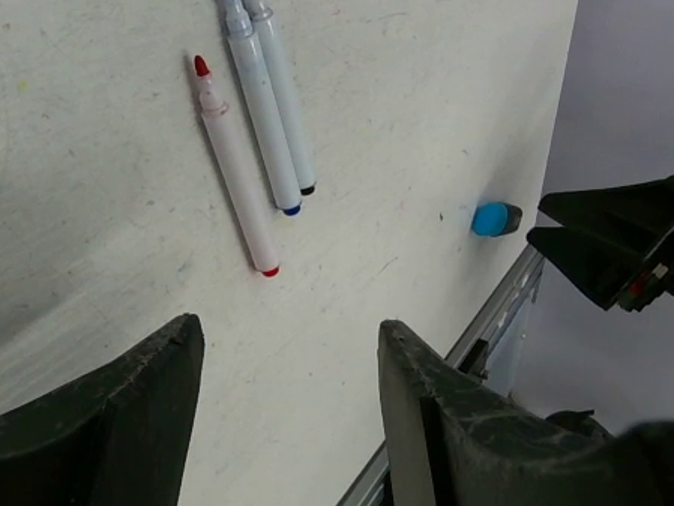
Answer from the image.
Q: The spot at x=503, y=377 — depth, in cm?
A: 77.4 cm
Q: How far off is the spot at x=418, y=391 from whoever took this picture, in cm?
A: 9.6 cm
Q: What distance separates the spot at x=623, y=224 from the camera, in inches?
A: 16.2 in
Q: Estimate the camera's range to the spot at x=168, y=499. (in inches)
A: 4.6 in
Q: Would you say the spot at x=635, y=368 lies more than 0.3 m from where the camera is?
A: Yep
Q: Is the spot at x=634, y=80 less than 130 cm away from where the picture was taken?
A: Yep
